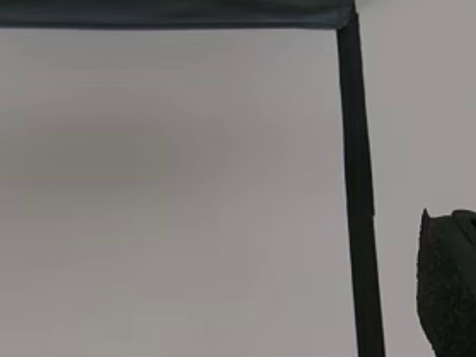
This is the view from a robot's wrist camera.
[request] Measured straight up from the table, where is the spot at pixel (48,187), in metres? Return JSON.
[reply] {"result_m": 0.000}
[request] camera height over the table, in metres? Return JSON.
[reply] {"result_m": 0.430}
